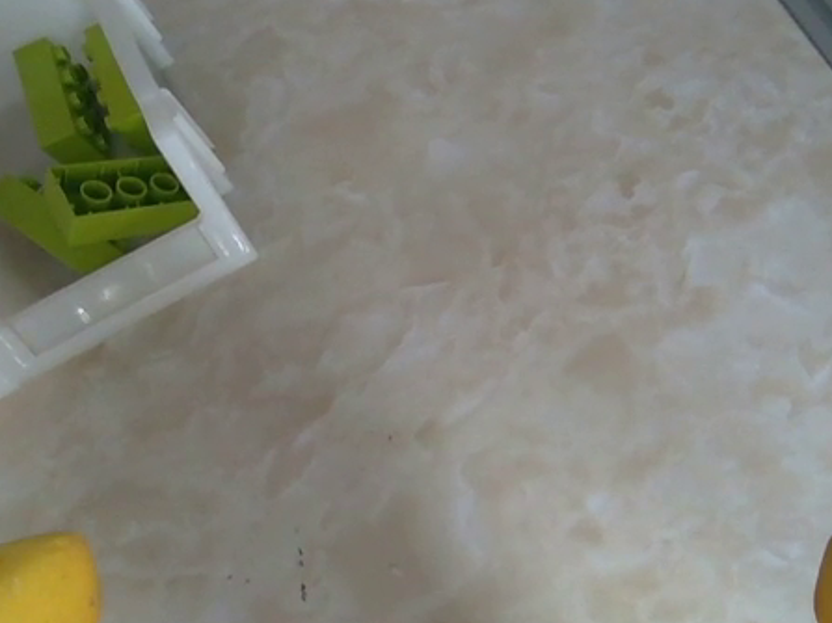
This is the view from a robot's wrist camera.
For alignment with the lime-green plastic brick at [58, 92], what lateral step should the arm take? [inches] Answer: Left 7.7 in.
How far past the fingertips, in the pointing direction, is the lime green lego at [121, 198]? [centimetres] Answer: 25.0 cm.
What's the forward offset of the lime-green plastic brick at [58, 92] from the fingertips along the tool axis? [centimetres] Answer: 30.1 cm.
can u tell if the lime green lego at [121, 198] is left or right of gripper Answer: Left.
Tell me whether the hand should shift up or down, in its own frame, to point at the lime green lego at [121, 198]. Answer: Down.
